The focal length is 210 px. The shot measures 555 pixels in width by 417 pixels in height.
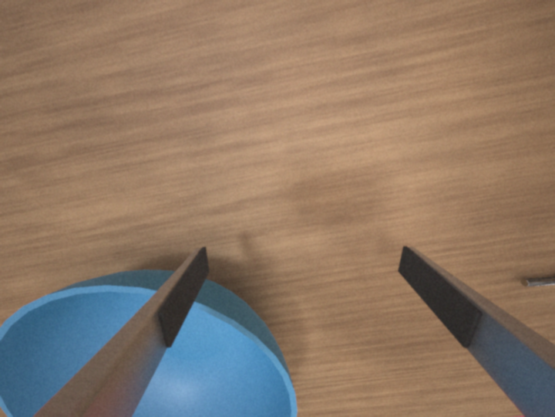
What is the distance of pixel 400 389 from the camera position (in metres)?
0.175

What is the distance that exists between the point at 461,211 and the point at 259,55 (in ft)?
0.469

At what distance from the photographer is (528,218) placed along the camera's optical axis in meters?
0.126

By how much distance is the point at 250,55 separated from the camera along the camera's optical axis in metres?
0.102

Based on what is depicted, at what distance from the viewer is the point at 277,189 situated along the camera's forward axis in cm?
12.3

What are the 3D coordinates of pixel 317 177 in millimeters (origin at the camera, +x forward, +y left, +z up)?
(120, -23, 18)

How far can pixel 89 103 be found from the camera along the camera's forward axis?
110 mm

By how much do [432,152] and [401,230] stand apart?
47 mm

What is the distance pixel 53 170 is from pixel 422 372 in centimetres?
29.4

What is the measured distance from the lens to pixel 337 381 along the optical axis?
0.568 feet

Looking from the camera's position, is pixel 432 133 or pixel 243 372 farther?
pixel 243 372

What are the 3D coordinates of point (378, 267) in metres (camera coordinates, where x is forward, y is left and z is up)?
(0.139, -0.066, -0.039)

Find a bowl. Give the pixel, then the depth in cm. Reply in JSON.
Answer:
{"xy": [186, 371], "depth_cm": 16.4}

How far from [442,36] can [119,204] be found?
192mm

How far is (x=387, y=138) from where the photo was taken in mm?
113

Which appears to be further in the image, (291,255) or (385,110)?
(291,255)

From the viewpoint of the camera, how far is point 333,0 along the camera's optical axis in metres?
0.095

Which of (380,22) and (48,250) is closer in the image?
(380,22)

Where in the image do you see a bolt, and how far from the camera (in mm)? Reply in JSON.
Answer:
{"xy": [538, 281], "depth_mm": 132}
